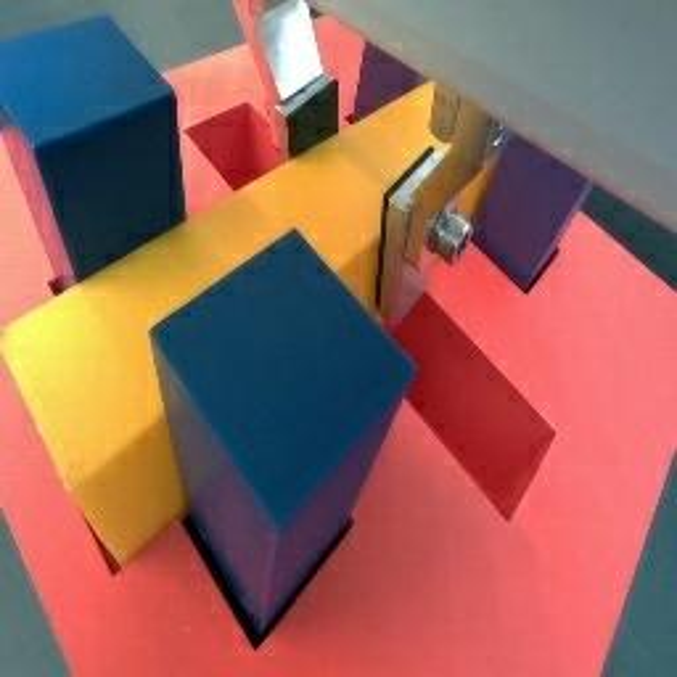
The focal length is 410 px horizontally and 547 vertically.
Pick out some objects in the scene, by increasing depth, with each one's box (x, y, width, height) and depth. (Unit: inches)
blue rectangular block: [151, 230, 264, 402], 2.4 in
blue rectangular block: [0, 16, 185, 270], 3.2 in
blue rectangular block: [473, 138, 117, 153], 5.8 in
blue rectangular block: [352, 42, 74, 80], 6.9 in

